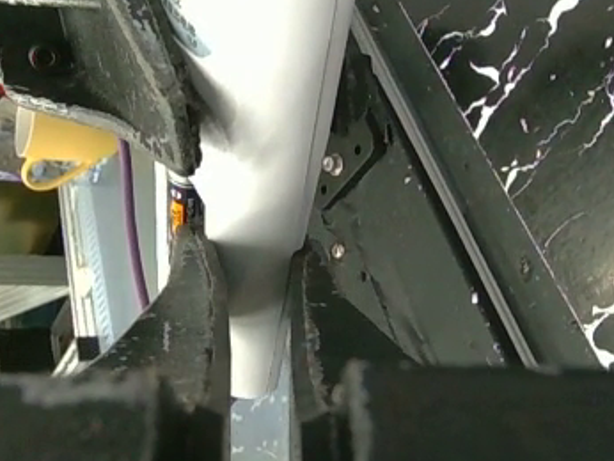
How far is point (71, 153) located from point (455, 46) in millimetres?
502

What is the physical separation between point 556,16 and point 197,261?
0.265 meters

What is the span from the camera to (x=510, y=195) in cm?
34.3

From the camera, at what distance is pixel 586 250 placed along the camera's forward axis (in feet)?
1.012

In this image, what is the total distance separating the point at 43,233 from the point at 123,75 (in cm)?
368.0

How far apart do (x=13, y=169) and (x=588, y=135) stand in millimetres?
649

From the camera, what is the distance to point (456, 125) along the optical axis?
0.372 meters

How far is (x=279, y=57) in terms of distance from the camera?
97 mm

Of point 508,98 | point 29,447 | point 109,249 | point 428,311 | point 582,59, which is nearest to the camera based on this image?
point 29,447

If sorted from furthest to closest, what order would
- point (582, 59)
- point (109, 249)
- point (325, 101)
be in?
point (109, 249) → point (582, 59) → point (325, 101)

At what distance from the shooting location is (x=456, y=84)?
14.66 inches

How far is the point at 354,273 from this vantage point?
0.429m

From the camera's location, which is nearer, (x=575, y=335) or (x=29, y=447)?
(x=29, y=447)

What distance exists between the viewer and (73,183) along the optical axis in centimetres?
91.9

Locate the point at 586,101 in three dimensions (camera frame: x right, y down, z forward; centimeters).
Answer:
(12.4, -5.8, 30.9)

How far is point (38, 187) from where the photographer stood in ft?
2.533

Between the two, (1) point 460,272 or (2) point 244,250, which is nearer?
(2) point 244,250

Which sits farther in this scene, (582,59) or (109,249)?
(109,249)

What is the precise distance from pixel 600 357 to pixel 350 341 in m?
0.247

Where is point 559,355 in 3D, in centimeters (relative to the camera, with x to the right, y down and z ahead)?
(11.3, 5.5, 32.1)

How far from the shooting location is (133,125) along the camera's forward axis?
0.117 metres

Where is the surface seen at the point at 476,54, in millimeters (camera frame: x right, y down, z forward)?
(89, -93, 362)

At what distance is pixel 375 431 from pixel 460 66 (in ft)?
1.158
